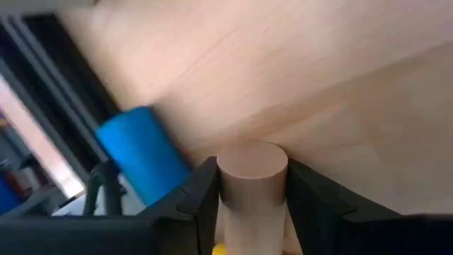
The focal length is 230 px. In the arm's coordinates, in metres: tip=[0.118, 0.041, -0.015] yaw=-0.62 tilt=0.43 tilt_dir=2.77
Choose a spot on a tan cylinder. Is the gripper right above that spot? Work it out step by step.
Tan cylinder: pixel (251, 173)
Going straight down, the gripper lands at: (249, 170)
Offset right in the picture: about 0.007 m
Offset up in the picture: about 0.012 m
Picture right, in the arm's axes = (cos(yaw), sin(yaw)) = (cos(-0.62), sin(-0.62)) = (0.814, -0.581)
Picture up, in the arm's axes = (-sin(yaw), cos(yaw)) = (0.581, 0.814)
Move = offset right * picture right + offset up * picture up = 0.007 * (0.814, -0.581) + 0.012 * (0.581, 0.814) = (0.013, 0.006) m
Goal = tip + move = (0.118, 0.041) + (0.013, 0.006) = (0.131, 0.047) m
Distance to move = sqrt(0.013^2 + 0.006^2) = 0.014 m
Lined up (within 0.02 m)? 0.014 < 0.02, so yes
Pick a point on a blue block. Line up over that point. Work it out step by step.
Blue block: pixel (141, 156)
Going straight down, the gripper lands at: (249, 170)
Offset right in the picture: about -0.051 m
Offset up in the picture: about 0.004 m
Picture right, in the arm's axes = (cos(yaw), sin(yaw)) = (cos(-0.62), sin(-0.62)) = (0.814, -0.581)
Picture up, in the arm's axes = (-sin(yaw), cos(yaw)) = (0.581, 0.814)
Move = offset right * picture right + offset up * picture up = -0.051 * (0.814, -0.581) + 0.004 * (0.581, 0.814) = (-0.039, 0.033) m
Goal = tip + move = (0.118, 0.041) + (-0.039, 0.033) = (0.079, 0.074) m
Distance to move = sqrt((-0.039)^2 + 0.033^2) = 0.051 m
Already lined up (within 0.02 m)? 0.051 >= 0.02, so no
